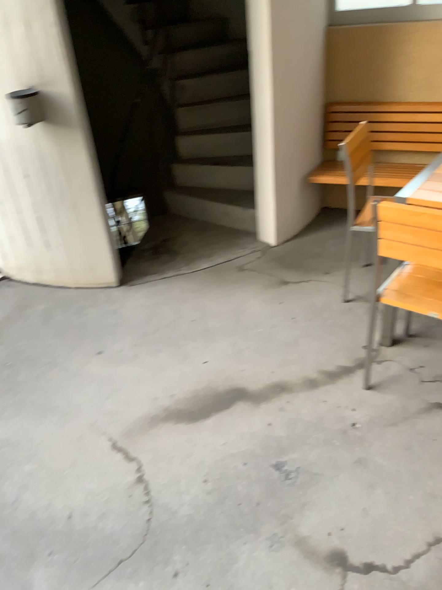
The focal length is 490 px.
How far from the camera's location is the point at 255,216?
11.0ft

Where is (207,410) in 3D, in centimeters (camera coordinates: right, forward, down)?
(-5, 207, 51)

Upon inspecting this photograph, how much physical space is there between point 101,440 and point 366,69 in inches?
111

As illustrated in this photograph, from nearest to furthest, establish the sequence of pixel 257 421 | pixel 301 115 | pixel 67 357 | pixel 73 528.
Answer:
pixel 73 528 < pixel 257 421 < pixel 67 357 < pixel 301 115

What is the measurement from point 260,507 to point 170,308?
1358 mm

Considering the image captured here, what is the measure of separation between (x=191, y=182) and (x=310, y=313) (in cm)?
184

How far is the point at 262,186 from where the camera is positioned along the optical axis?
3188 millimetres

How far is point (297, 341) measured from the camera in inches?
95.7

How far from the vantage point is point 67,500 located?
1.73m

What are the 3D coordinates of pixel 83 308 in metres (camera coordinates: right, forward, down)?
(-0.79, 2.84, 0.12)

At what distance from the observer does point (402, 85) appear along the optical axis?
10.5 feet

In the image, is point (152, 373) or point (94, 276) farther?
point (94, 276)

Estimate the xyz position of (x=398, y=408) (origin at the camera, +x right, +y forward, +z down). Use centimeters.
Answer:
(72, 197, 48)

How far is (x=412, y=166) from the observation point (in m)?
3.24

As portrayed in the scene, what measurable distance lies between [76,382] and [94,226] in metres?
0.97

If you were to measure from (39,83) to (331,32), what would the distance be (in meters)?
1.94

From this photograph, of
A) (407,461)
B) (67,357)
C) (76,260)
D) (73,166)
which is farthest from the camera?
(76,260)

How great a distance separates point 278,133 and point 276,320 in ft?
4.13

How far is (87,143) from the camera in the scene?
2.64m

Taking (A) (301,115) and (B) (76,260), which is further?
(A) (301,115)

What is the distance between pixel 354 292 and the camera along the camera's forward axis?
9.07 ft

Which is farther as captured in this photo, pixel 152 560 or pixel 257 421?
pixel 257 421

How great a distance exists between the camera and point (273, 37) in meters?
2.82
